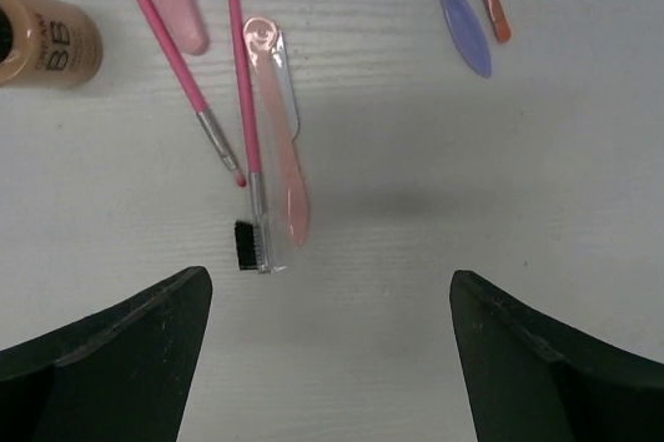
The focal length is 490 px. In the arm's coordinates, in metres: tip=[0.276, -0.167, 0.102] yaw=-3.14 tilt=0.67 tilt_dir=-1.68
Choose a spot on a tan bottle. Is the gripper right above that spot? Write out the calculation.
Tan bottle: at (21, 30)
Where the gripper would land: (321, 219)
Gap right in the image: about -0.100 m
Gap up in the image: about 0.075 m
Image right, in the arm's axes = (cos(yaw), sin(yaw)) = (cos(-3.14), sin(-3.14)) = (-1.000, -0.002)
Image up, in the arm's axes = (-sin(yaw), cos(yaw)) = (0.002, -1.000)
Move = gap right * image right + gap up * image up = -0.100 * (-1.000, -0.002) + 0.075 * (0.002, -1.000) = (0.100, -0.075) m
New position = tip + move = (0.276, -0.167) + (0.100, -0.075) = (0.376, -0.242) m
Length of the move = sqrt(0.100^2 + (-0.075)^2) = 0.125 m
Lined up (within 0.02 m)? 0.125 >= 0.02, so no
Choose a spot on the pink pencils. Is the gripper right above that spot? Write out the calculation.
Pink pencils: at (167, 46)
Where the gripper would land: (321, 219)
Gap right in the image: about -0.066 m
Gap up in the image: about 0.077 m
Image right, in the arm's axes = (cos(yaw), sin(yaw)) = (cos(-3.14), sin(-3.14)) = (-1.000, -0.002)
Image up, in the arm's axes = (-sin(yaw), cos(yaw)) = (0.002, -1.000)
Move = gap right * image right + gap up * image up = -0.066 * (-1.000, -0.002) + 0.077 * (0.002, -1.000) = (0.066, -0.077) m
New position = tip + move = (0.276, -0.167) + (0.066, -0.077) = (0.342, -0.244) m
Length of the move = sqrt(0.066^2 + (-0.077)^2) = 0.101 m
Lined up (within 0.02 m)? 0.101 >= 0.02, so no
